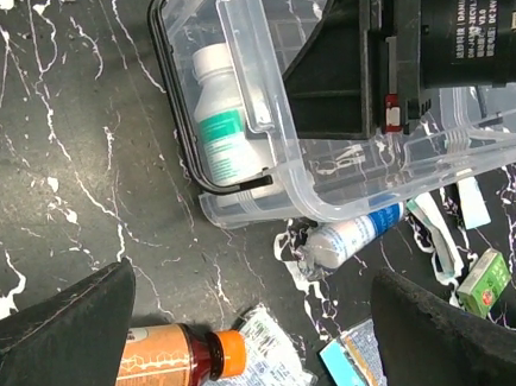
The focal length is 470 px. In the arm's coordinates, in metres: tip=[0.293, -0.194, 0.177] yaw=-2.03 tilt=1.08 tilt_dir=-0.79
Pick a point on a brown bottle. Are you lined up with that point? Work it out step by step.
Brown bottle: pixel (167, 360)
Going straight down, the gripper lands at: (119, 276)
Offset right in the image ≈ 0.016 m
Offset up in the image ≈ -0.046 m
Image right, in the arm's axes = (cos(yaw), sin(yaw)) = (cos(-2.03), sin(-2.03)) = (-0.443, -0.896)
Image up, in the arm's axes = (-sin(yaw), cos(yaw)) = (0.896, -0.443)
Move = offset right × image right + offset up × image up = 0.016 × (-0.443, -0.896) + (-0.046) × (0.896, -0.443) = (-0.048, 0.006) m
New position = tip + move = (0.293, -0.194) + (-0.048, 0.006) = (0.245, -0.188) m
Length of the move = √((-0.048)² + 0.006²) = 0.048 m
Lined up (within 0.02 m)? 0.048 ≥ 0.02, so no
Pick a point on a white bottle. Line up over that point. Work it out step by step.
White bottle: pixel (333, 244)
Going straight down, the gripper lands at: (119, 276)
Offset right in the image ≈ 0.143 m
Offset up in the image ≈ 0.023 m
Image right, in the arm's axes = (cos(yaw), sin(yaw)) = (cos(-2.03), sin(-2.03)) = (-0.443, -0.896)
Image up, in the arm's axes = (-sin(yaw), cos(yaw)) = (0.896, -0.443)
Move = offset right × image right + offset up × image up = 0.143 × (-0.443, -0.896) + 0.023 × (0.896, -0.443) = (-0.043, -0.138) m
New position = tip + move = (0.293, -0.194) + (-0.043, -0.138) = (0.250, -0.332) m
Length of the move = √((-0.043)² + (-0.138)²) = 0.145 m
Lined up before moving (within 0.02 m)? 0.145 ≥ 0.02, so no
